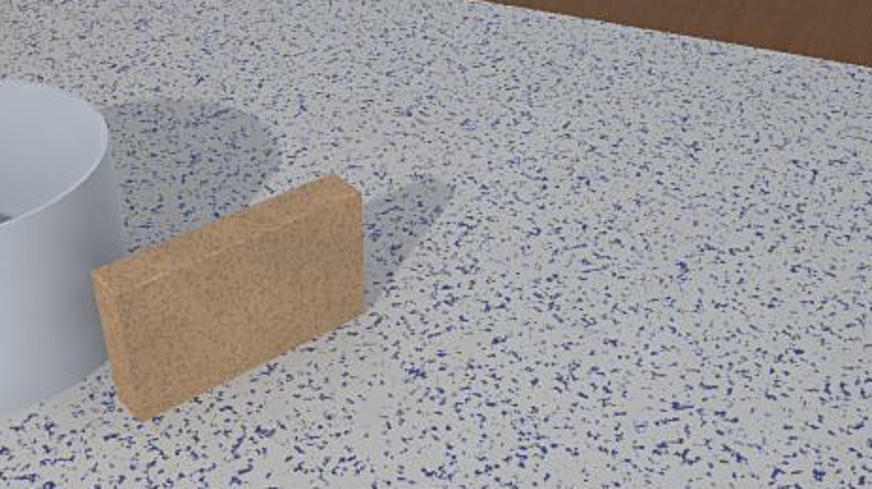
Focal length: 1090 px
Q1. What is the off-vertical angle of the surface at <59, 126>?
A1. Approx. 0 deg.

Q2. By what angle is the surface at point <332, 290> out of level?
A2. Approx. 90 deg.

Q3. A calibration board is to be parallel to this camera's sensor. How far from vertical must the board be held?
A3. Approx. 35 deg.

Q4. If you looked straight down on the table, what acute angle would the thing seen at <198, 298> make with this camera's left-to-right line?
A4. Approx. 40 deg.

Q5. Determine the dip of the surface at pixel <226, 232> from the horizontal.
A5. Approx. 0 deg.

